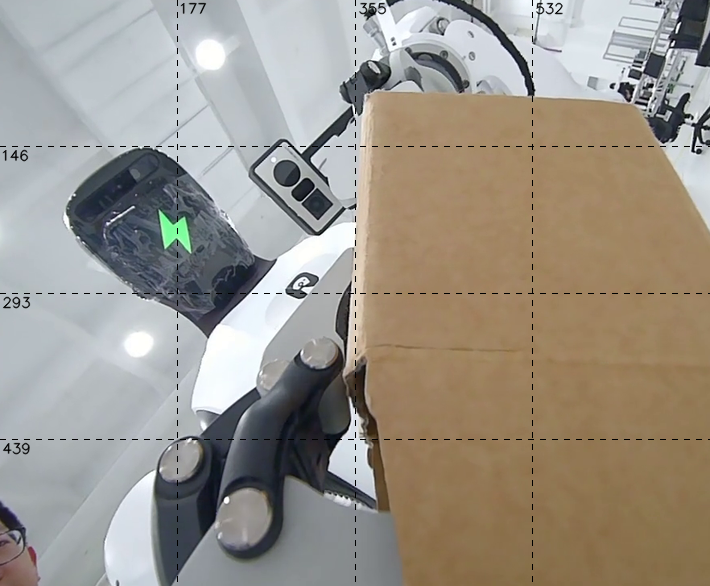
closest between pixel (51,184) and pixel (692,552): pixel (692,552)
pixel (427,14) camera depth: 0.259 meters
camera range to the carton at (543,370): 0.060 meters
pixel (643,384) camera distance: 0.058 meters
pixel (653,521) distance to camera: 0.049 meters
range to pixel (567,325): 0.064 meters
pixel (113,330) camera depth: 3.737 meters
